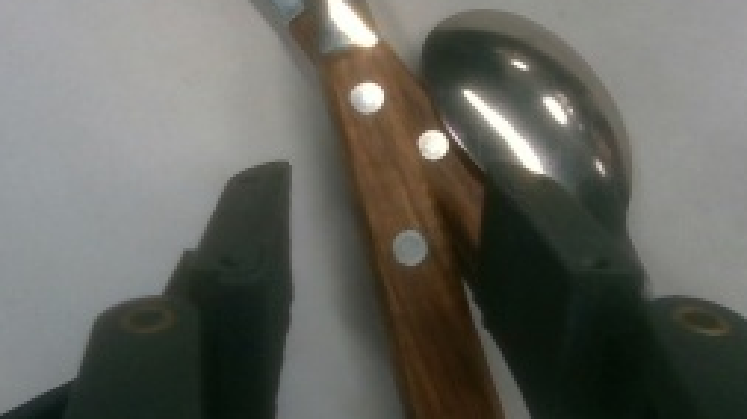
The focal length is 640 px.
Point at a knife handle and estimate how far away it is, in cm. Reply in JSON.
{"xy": [403, 184], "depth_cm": 11.0}
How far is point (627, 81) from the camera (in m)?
0.135
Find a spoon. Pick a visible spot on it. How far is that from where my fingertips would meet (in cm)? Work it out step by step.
Where the fingertips would meet: pixel (380, 217), depth ≈ 11.2 cm
Spoon: pixel (524, 101), depth ≈ 12.7 cm
Ahead = object depth - fingertip depth = 12.7 - 11.2 = 1.5 cm
Right of the fingertips ≈ 3.0 cm
Down from the fingertips ≈ -2.2 cm
Total distance = √(ahead² + right² + down²) = √(1.5² + 3.0² + (-2.2)²) = 4.0 cm
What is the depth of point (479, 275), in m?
0.095
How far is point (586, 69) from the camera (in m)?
0.134
